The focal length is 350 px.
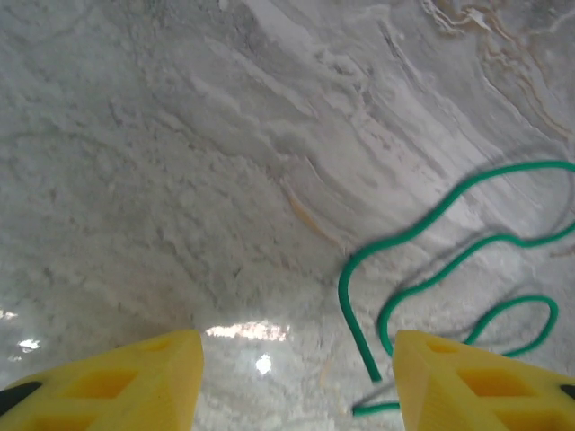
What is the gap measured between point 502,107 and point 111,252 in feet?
0.446

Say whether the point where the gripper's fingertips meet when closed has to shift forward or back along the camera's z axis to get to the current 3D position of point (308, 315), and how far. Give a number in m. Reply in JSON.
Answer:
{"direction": "forward", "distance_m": 0.018}

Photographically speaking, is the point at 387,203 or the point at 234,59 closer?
the point at 234,59

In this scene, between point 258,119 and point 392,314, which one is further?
point 392,314

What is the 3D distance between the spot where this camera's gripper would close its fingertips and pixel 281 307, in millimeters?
16

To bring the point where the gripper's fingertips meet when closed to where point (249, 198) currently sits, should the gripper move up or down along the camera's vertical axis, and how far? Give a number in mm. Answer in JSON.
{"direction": "up", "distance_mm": 40}

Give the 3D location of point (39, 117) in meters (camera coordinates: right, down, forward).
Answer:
(-0.053, -0.021, 0.073)

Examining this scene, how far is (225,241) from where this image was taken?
95mm

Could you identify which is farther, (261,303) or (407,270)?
(407,270)

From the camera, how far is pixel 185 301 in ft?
0.309

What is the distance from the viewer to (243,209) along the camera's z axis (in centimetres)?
9.5

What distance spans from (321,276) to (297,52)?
0.212 ft

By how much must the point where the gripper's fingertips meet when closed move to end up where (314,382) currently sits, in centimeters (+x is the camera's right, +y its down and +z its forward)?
(0.6, 2.1, 2.5)

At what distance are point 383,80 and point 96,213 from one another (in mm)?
86

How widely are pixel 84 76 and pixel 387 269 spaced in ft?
0.334

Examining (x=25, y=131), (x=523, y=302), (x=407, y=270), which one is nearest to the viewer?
(x=25, y=131)

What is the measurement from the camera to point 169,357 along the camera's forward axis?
7.5cm

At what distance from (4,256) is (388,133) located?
104 millimetres

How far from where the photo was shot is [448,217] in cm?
12.7

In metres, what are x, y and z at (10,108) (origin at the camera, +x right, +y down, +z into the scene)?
(-0.057, -0.022, 0.071)

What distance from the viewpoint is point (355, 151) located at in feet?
0.347

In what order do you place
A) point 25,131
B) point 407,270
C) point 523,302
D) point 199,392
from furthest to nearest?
point 523,302 → point 407,270 → point 199,392 → point 25,131

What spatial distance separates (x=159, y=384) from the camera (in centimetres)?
6.8

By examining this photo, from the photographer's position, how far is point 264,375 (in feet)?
0.359

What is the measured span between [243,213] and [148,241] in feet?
0.082

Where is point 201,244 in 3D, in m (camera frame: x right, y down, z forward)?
(-0.024, 0.008, 0.093)

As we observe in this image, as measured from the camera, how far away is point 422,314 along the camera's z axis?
0.434 feet
